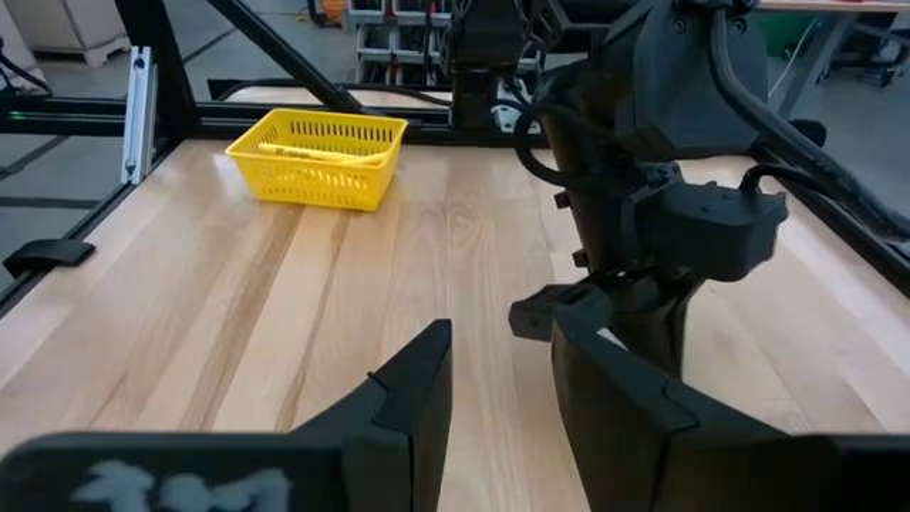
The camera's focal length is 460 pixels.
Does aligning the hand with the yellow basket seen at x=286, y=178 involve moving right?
no

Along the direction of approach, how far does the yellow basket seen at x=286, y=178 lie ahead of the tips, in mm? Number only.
341

